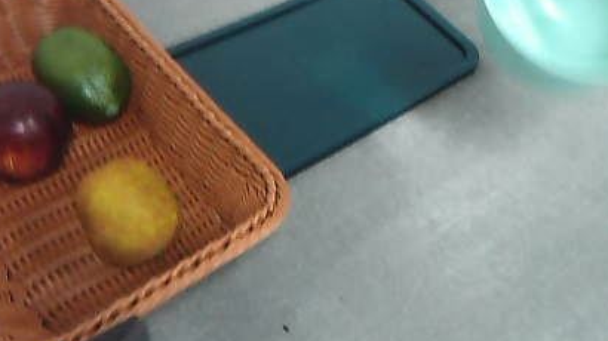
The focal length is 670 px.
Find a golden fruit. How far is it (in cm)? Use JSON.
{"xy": [128, 208], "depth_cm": 41.9}
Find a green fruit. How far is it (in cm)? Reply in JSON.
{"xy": [80, 73], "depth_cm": 47.2}
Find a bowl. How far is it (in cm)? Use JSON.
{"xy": [570, 3], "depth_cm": 53.6}
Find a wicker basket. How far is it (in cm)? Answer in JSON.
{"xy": [263, 202], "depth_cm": 43.9}
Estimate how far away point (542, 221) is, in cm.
53.6
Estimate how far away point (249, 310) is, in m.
0.452
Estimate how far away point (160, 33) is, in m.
0.590
